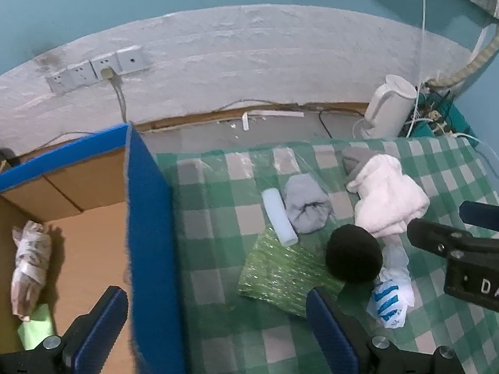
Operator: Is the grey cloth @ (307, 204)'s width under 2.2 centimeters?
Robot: Nope.
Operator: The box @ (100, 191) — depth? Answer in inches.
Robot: 11.0 inches.
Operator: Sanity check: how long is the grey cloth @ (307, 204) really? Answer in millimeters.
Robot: 65 millimeters.
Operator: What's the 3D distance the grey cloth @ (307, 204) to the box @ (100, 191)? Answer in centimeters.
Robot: 23.0 centimeters.
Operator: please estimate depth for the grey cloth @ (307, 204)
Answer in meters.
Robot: 0.258 meters.
